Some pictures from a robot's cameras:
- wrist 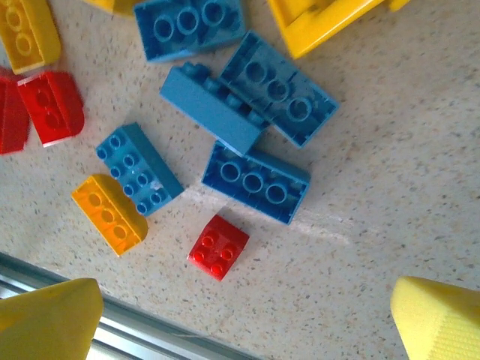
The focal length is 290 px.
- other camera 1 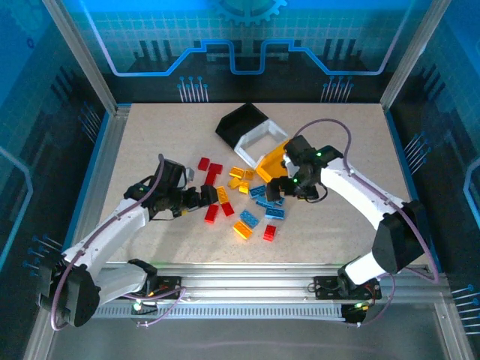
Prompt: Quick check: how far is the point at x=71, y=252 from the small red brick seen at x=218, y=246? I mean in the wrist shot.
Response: 17.2 centimetres

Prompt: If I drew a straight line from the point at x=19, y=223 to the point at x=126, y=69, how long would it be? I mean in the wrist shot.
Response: 21.0 centimetres

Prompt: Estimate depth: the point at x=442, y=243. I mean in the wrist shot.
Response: 18.6 centimetres

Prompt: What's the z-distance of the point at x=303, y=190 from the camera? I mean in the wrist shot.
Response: 17.7 centimetres

